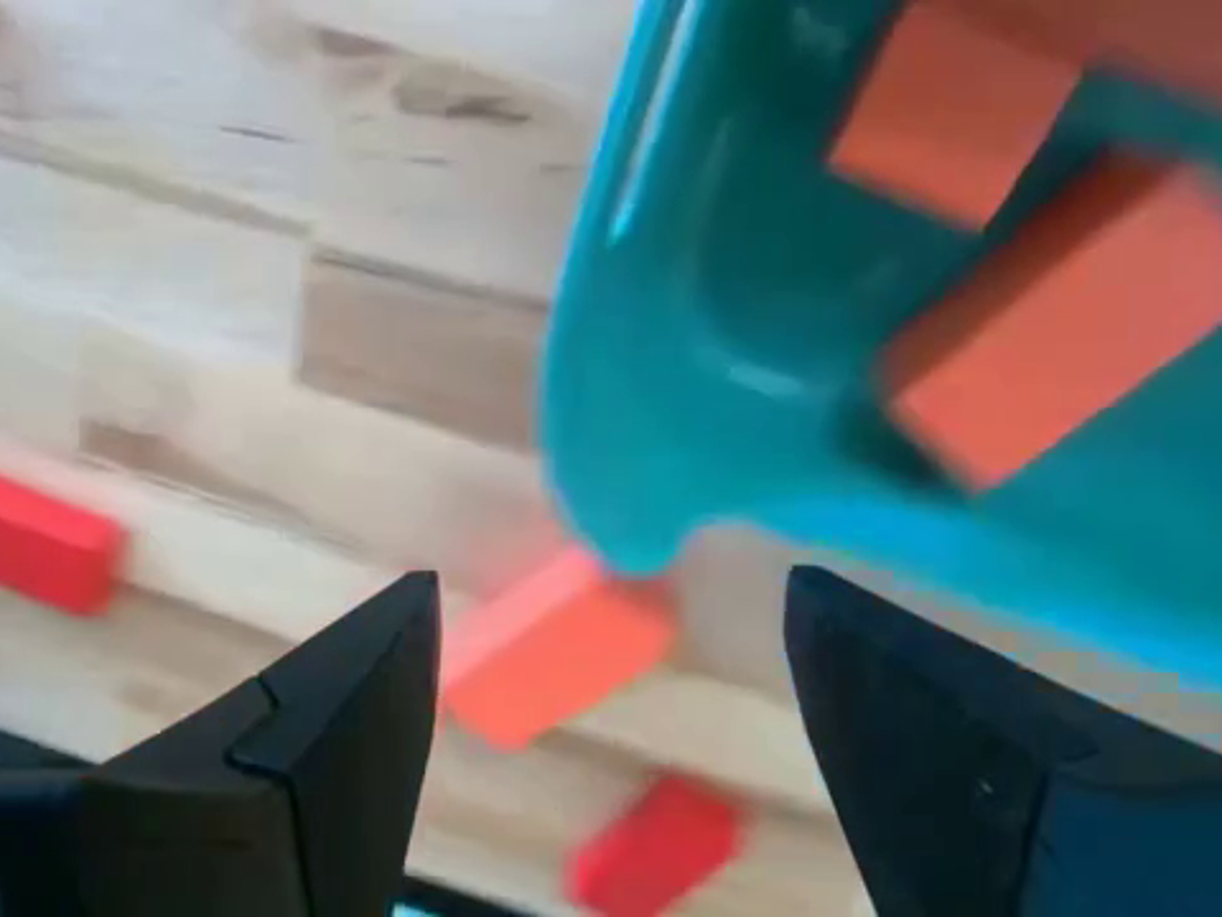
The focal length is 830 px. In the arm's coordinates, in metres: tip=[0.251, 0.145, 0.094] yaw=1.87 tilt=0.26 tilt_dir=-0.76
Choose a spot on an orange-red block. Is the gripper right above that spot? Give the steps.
Orange-red block: pixel (546, 648)
Going straight down, the gripper lands at: (682, 354)
Offset right in the picture ≈ -0.027 m
Offset up in the picture ≈ -0.074 m
Picture right, in the arm's axes = (cos(yaw), sin(yaw)) = (cos(1.87), sin(1.87)) = (-0.295, 0.956)
Picture up, in the arm's axes = (-sin(yaw), cos(yaw)) = (-0.956, -0.295)
Move = offset right × picture right + offset up × picture up = -0.027 × (-0.295, 0.956) + (-0.074) × (-0.956, -0.295) = (0.079, -0.004) m
Goal = tip + move = (0.251, 0.145) + (0.079, -0.004) = (0.330, 0.141) m
Length of the move = √(0.079² + (-0.004)²) = 0.079 m
Lined up (within 0.02 m)? 0.079 ≥ 0.02, so no
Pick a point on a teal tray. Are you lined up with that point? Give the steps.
Teal tray: pixel (749, 271)
Going straight down, the gripper lands at: (682, 354)
Offset right in the picture ≈ 0.013 m
Offset up in the picture ≈ 0.018 m
Picture right, in the arm's axes = (cos(yaw), sin(yaw)) = (cos(1.87), sin(1.87)) = (-0.295, 0.956)
Picture up, in the arm's axes = (-sin(yaw), cos(yaw)) = (-0.956, -0.295)
Move = offset right × picture right + offset up × picture up = 0.013 × (-0.295, 0.956) + 0.018 × (-0.956, -0.295) = (-0.021, 0.007) m
Goal = tip + move = (0.251, 0.145) + (-0.021, 0.007) = (0.230, 0.152) m
Length of the move = √((-0.021)² + 0.007²) = 0.022 m
Lined up (within 0.02 m)? 0.022 ≥ 0.02, so no
